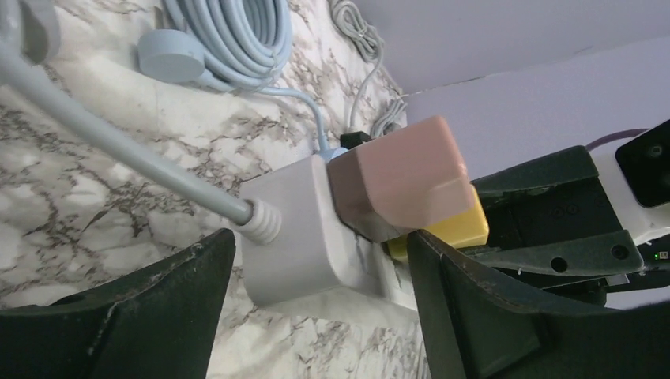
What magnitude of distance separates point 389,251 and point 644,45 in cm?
93.1

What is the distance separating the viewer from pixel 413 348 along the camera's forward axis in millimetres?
697

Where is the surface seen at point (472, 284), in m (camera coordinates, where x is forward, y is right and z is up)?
(0.086, 0.034, -0.023)

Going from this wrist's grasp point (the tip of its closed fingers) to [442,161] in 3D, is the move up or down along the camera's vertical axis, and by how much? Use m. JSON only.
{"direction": "up", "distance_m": 0.030}

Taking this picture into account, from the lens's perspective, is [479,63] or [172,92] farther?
[479,63]

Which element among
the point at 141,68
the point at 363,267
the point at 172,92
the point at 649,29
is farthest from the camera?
the point at 649,29

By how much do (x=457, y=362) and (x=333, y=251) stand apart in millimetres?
49

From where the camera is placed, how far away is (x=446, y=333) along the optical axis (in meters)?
0.099

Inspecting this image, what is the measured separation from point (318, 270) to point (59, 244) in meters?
0.134

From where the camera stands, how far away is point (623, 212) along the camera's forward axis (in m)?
0.202

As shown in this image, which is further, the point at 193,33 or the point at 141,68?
the point at 193,33

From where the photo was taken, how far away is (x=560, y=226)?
0.204 meters

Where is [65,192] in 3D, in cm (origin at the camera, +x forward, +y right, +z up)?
(16.3, -13.2, 0.1)

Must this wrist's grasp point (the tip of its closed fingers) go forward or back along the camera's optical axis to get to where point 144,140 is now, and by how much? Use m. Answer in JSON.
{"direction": "forward", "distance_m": 0.056}

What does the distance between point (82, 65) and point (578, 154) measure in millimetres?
282

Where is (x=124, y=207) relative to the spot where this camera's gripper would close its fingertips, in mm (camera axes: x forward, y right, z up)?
(40, -112, 11)

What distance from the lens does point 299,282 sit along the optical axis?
0.376 ft

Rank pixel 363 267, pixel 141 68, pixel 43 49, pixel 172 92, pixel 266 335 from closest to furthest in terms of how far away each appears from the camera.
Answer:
pixel 363 267 < pixel 43 49 < pixel 141 68 < pixel 172 92 < pixel 266 335

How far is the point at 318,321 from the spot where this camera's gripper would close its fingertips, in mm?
249

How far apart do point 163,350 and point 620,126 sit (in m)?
0.957

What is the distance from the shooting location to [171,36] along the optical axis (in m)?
0.194

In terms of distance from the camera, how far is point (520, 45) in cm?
73.0

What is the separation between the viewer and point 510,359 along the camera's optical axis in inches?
2.56

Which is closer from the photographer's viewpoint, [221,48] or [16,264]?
[16,264]

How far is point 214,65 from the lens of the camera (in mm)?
241

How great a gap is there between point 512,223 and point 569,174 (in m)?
0.042

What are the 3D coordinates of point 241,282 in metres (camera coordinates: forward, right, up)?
(0.268, -0.076, -0.070)
